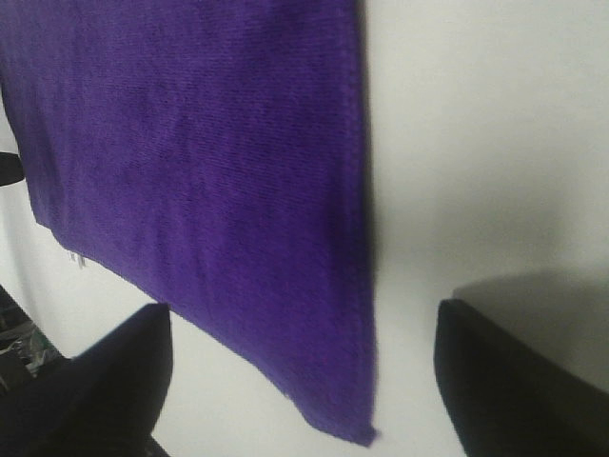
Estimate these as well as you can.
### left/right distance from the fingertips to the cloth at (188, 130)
4.2 centimetres left.

